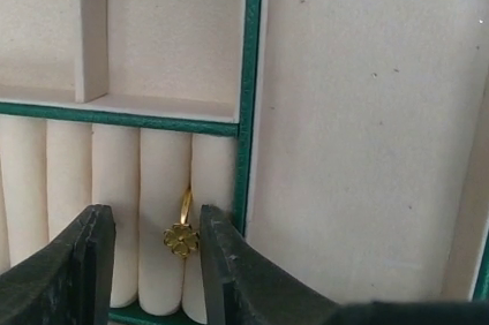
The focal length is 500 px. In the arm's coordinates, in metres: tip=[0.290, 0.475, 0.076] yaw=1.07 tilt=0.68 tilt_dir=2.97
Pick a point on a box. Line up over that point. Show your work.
Box: pixel (301, 33)
Going straight down, the gripper lands at: (157, 213)
Gap right in the image ≈ 0.040 m
Gap up in the image ≈ 0.052 m
Image right, in the arm's axes = (cos(yaw), sin(yaw)) = (cos(1.07), sin(1.07)) = (0.480, 0.877)
Image up, in the arm's axes = (-sin(yaw), cos(yaw)) = (-0.877, 0.480)
Move = gap right · image right + gap up · image up = 0.040 · (0.480, 0.877) + 0.052 · (-0.877, 0.480) = (-0.026, 0.060) m
Target = tip + move = (0.290, 0.475) + (-0.026, 0.060) = (0.264, 0.535) m
Length of the move = √((-0.026)² + 0.060²) = 0.065 m
Lined up to begin with (within 0.02 m)? 0.065 ≥ 0.02, so no
